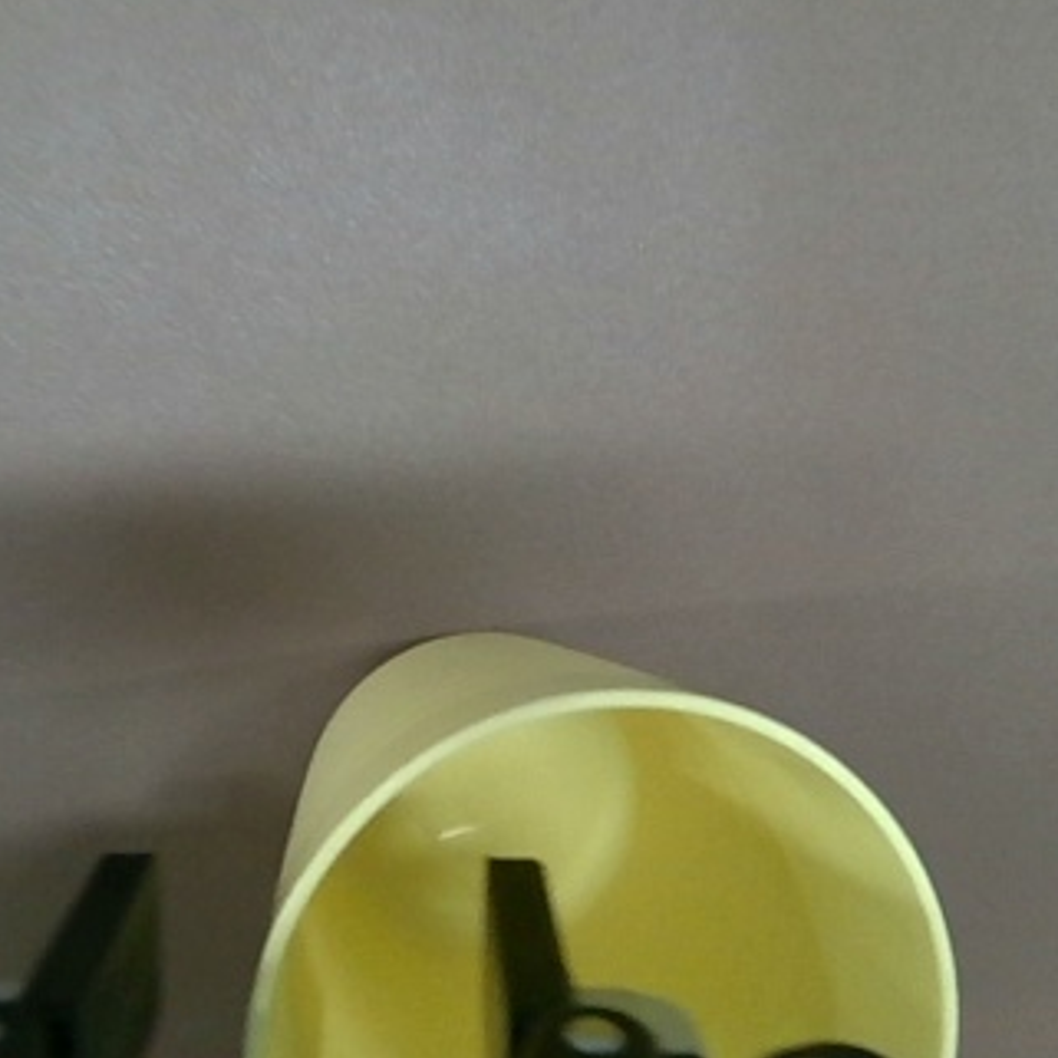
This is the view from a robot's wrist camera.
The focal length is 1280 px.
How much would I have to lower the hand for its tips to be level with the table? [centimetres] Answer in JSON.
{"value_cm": 4.5}
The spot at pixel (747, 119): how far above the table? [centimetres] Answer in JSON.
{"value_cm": 0.0}
